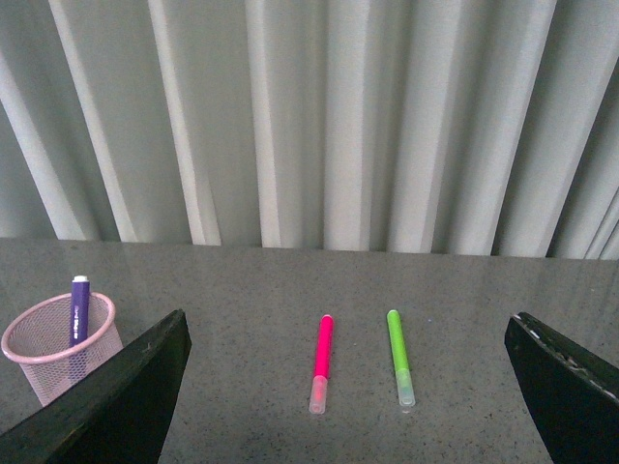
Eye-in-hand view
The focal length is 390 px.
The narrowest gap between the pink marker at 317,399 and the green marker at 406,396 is 7 cm.
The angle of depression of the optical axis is 28°.
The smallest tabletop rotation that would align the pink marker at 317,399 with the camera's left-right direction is 83°.
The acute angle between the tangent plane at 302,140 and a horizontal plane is 88°.
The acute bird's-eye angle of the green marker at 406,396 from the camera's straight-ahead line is 4°.
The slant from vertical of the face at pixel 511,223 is 2°.
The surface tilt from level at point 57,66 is 90°.
